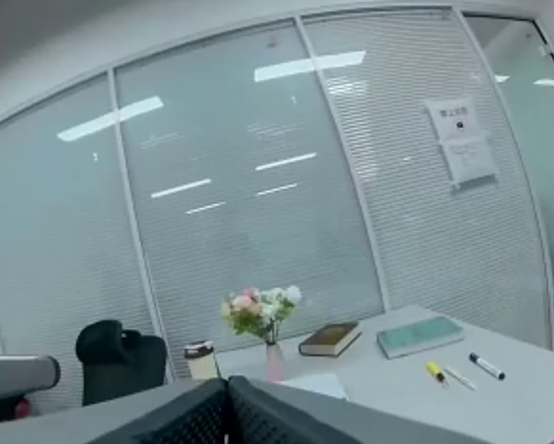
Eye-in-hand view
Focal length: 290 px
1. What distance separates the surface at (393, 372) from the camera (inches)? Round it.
30
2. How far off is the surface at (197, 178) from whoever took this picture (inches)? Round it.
54
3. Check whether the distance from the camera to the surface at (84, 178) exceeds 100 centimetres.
Yes.
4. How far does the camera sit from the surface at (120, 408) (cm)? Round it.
8
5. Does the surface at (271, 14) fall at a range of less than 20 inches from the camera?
No.
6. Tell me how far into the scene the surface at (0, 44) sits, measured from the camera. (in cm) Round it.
138
